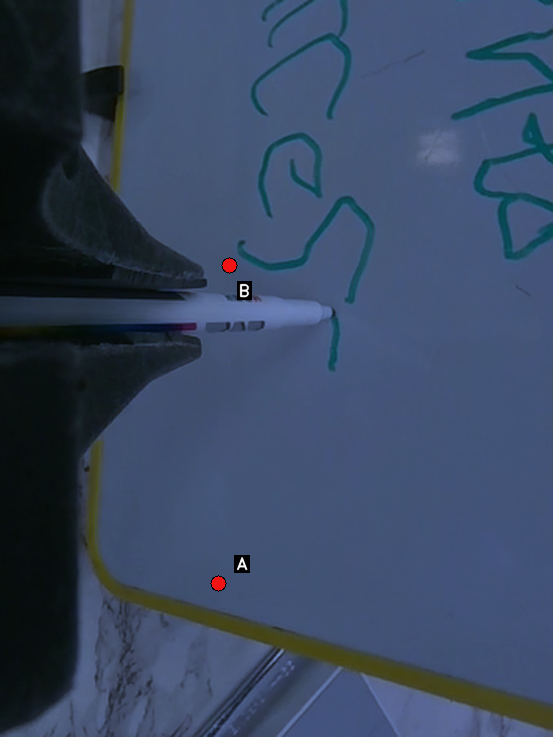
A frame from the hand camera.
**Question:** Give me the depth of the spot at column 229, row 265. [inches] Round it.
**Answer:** 9 in

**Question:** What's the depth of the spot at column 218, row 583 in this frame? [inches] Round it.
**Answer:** 9 in

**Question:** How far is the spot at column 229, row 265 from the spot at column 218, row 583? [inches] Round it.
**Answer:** 5 in

